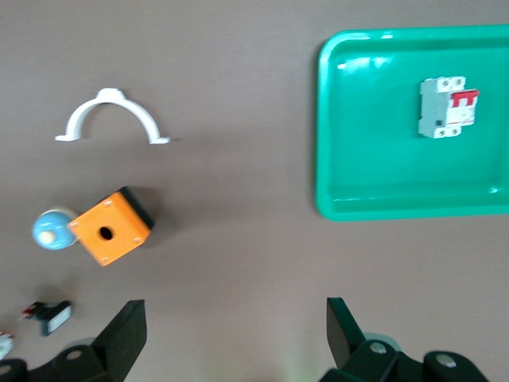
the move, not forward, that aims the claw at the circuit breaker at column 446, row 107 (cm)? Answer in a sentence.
Aiming the tool tip at the circuit breaker at column 446, row 107 without moving forward requires 25.6 cm to the right and 14.0 cm up.
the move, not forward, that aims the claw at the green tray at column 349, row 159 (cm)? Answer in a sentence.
Aiming the tool tip at the green tray at column 349, row 159 without moving forward requires 15.5 cm to the right and 7.4 cm up.
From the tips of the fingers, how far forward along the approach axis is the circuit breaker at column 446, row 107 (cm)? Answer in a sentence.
The forward distance from the fingertips along the approach axis to the circuit breaker at column 446, row 107 is 24.2 cm.
